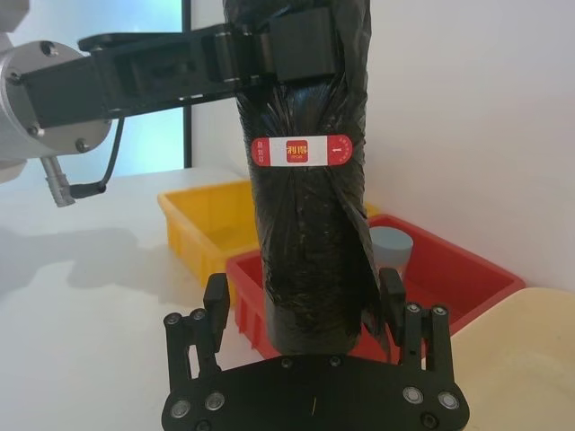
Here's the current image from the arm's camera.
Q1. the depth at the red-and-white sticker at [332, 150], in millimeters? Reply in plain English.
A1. Relative to the camera, the red-and-white sticker at [332, 150] sits at a depth of 114 millimetres.

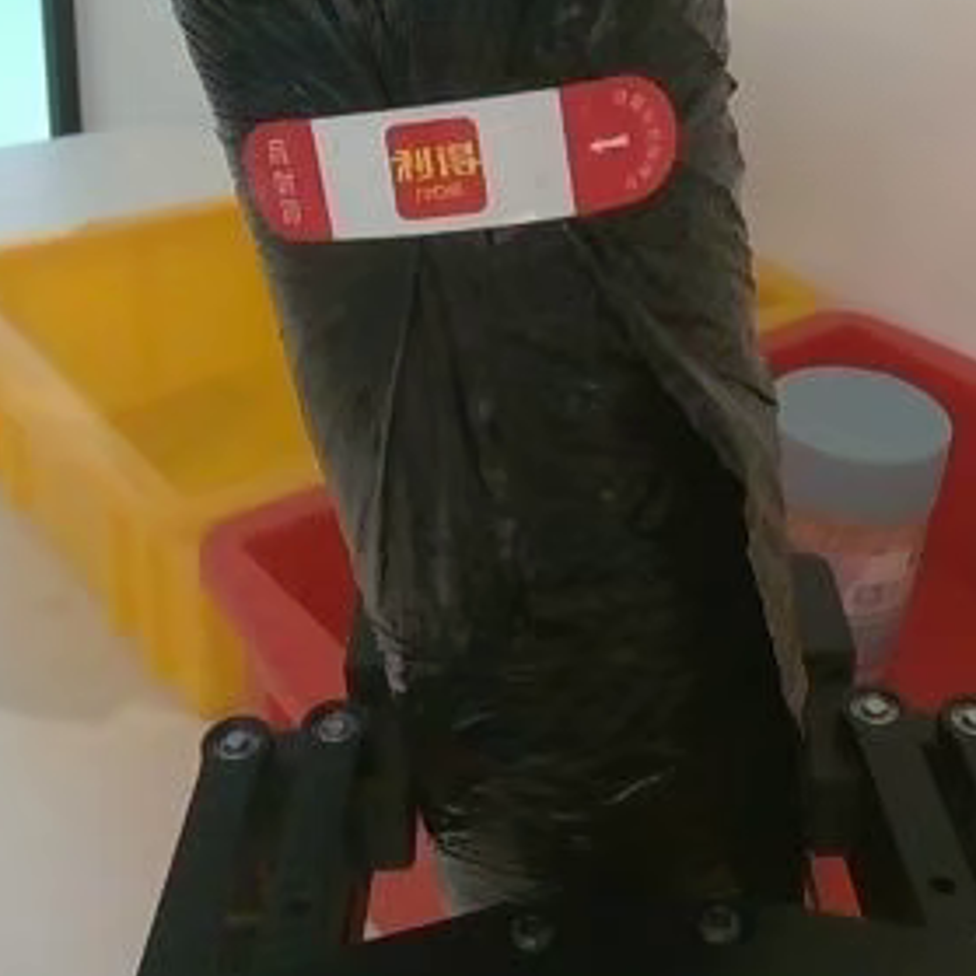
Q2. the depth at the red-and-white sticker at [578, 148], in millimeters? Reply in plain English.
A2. Relative to the camera, the red-and-white sticker at [578, 148] sits at a depth of 114 millimetres.

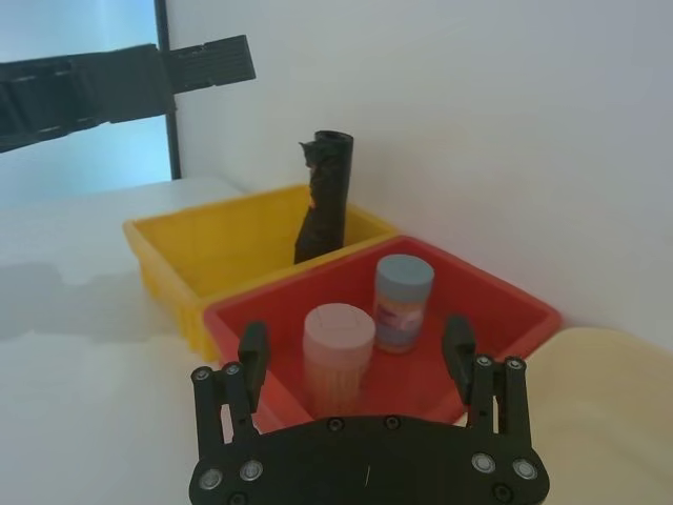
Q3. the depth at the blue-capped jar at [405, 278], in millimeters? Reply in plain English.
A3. Relative to the camera, the blue-capped jar at [405, 278] sits at a depth of 344 millimetres.

